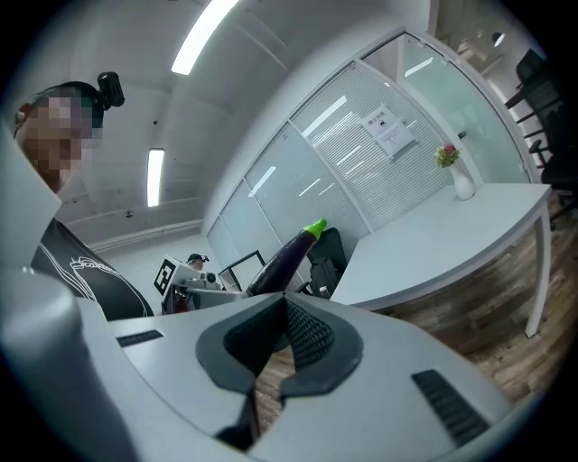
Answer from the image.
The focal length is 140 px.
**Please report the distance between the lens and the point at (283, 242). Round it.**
About 2.0 meters.

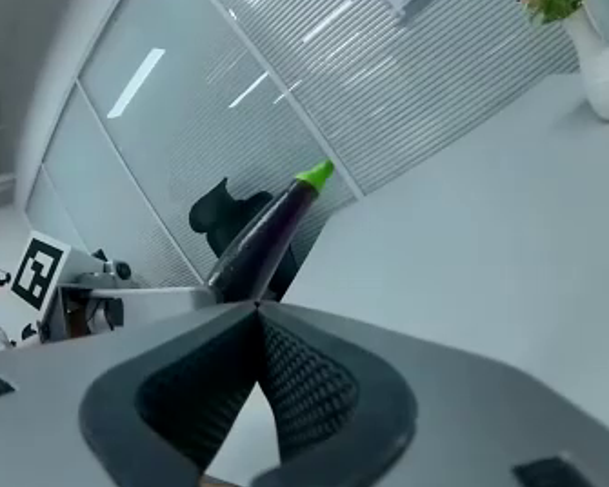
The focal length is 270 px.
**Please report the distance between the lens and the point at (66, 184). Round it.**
About 1.8 meters.

